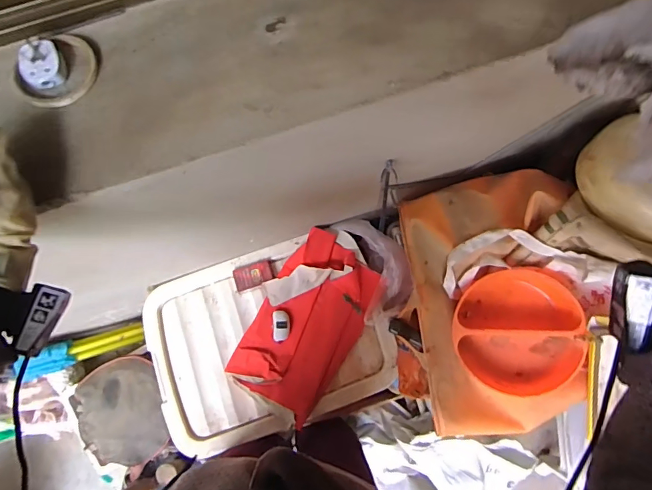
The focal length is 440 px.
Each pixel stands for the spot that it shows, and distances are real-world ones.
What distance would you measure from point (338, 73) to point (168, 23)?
8.12 inches

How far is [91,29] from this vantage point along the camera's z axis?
513mm

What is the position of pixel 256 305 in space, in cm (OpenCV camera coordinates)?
(-16.5, 14.3, 104.1)

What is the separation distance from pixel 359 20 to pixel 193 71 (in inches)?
7.98

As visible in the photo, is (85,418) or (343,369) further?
(85,418)

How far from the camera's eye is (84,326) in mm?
1172

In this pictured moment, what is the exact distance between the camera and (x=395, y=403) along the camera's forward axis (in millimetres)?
1297

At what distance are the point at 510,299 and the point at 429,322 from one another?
0.622 feet

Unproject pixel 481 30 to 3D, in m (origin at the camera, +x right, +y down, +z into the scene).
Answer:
(0.181, -0.250, 0.514)

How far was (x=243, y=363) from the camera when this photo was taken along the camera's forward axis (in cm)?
99.6

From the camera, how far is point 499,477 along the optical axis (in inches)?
45.61

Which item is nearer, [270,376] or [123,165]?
[123,165]

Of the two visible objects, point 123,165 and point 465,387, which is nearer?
point 123,165

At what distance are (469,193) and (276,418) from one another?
2.085 ft

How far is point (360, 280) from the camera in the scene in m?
1.029

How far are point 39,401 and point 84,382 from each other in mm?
229

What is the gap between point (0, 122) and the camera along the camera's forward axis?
1.600 ft

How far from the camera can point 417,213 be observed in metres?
0.919

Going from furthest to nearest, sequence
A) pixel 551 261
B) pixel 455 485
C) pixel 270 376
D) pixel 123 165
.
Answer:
pixel 455 485 → pixel 270 376 → pixel 551 261 → pixel 123 165

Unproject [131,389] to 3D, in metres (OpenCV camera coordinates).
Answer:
(-0.529, 0.392, 1.196)

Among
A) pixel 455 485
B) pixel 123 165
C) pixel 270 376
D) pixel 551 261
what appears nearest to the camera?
pixel 123 165

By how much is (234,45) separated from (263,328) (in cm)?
65.7

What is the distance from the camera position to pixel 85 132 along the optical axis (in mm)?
491
